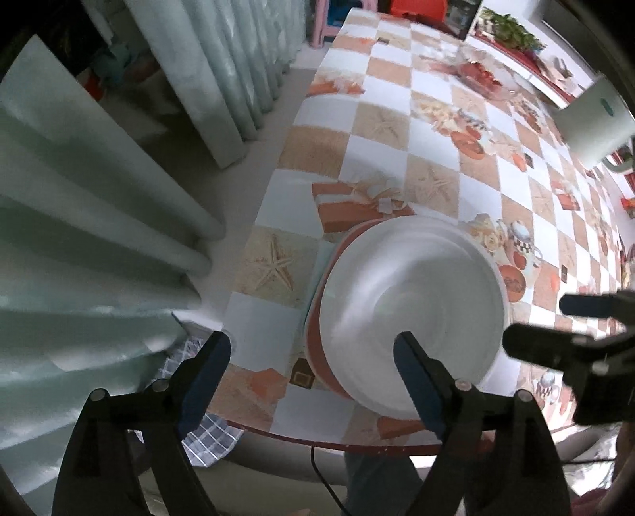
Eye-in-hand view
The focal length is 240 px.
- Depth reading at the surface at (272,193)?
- approx. 0.218m
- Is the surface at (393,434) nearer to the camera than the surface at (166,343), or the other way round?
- the surface at (393,434)
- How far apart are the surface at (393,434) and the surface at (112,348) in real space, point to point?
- approx. 0.545m
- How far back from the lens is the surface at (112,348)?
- approx. 0.377m
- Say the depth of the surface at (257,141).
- approx. 0.863m
